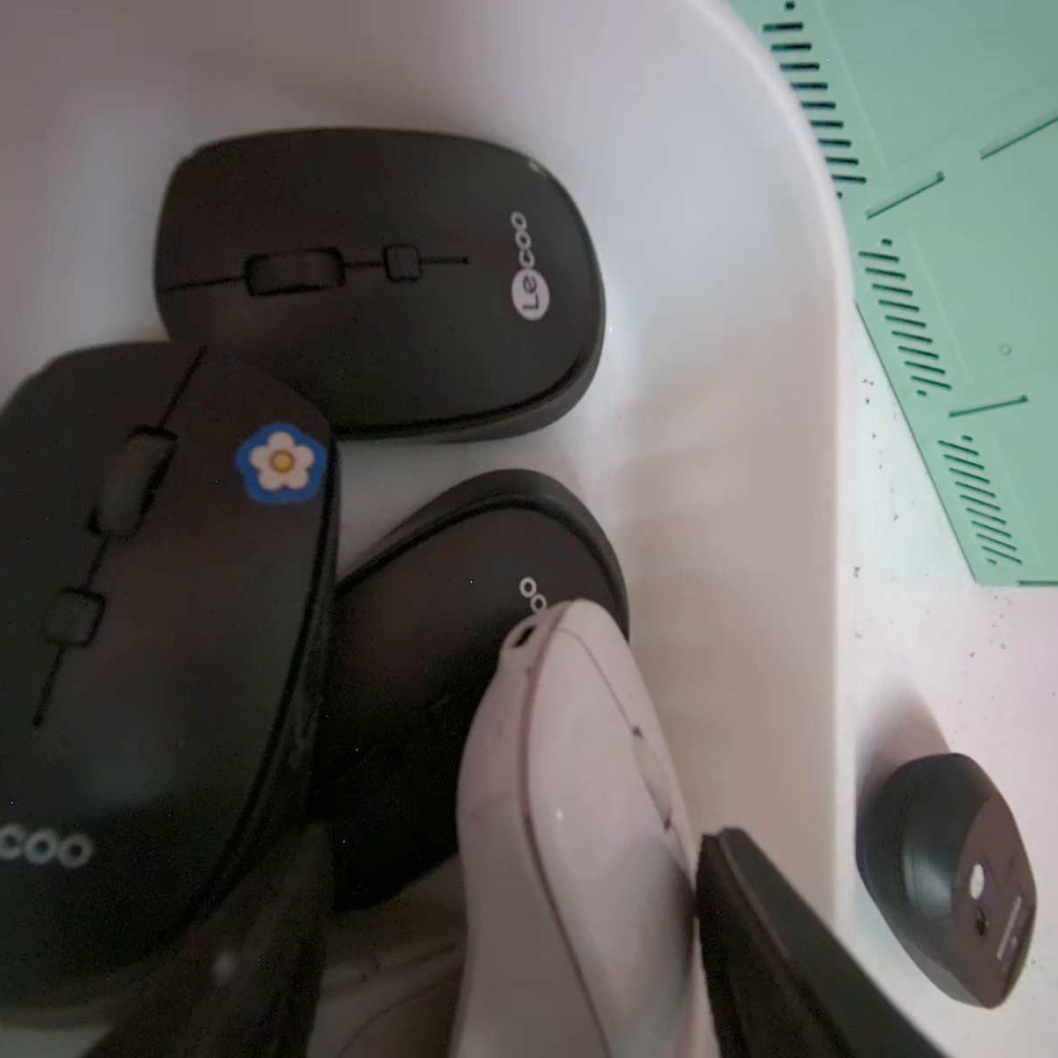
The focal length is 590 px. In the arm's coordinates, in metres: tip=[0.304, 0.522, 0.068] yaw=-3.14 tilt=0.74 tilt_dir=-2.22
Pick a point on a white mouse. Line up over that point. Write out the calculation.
White mouse: pixel (578, 825)
Going straight down, the gripper lands at: (528, 866)
Gap right in the image ≈ -0.003 m
Gap up in the image ≈ 0.012 m
Image right, in the arm's axes = (cos(yaw), sin(yaw)) = (cos(-3.14), sin(-3.14)) = (-1.000, -0.002)
Image up, in the arm's axes = (-sin(yaw), cos(yaw)) = (0.002, -1.000)
Move = gap right * image right + gap up * image up = -0.003 * (-1.000, -0.002) + 0.012 * (0.002, -1.000) = (0.003, -0.012) m
New position = tip + move = (0.304, 0.522) + (0.003, -0.012) = (0.307, 0.510) m
Length of the move = sqrt(0.003^2 + (-0.012)^2) = 0.012 m
Lined up before the move (within 0.02 m)? 0.012 < 0.02, so yes
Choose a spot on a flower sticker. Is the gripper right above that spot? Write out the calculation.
Flower sticker: pixel (283, 465)
Going straight down, the gripper lands at: (528, 866)
Gap right in the image ≈ -0.039 m
Gap up in the image ≈ 0.058 m
Image right, in the arm's axes = (cos(yaw), sin(yaw)) = (cos(-3.14), sin(-3.14)) = (-1.000, -0.002)
Image up, in the arm's axes = (-sin(yaw), cos(yaw)) = (0.002, -1.000)
Move = gap right * image right + gap up * image up = -0.039 * (-1.000, -0.002) + 0.058 * (0.002, -1.000) = (0.039, -0.058) m
New position = tip + move = (0.304, 0.522) + (0.039, -0.058) = (0.343, 0.464) m
Length of the move = sqrt(0.039^2 + (-0.058)^2) = 0.070 m
Lined up (within 0.02 m)? 0.070 >= 0.02, so no
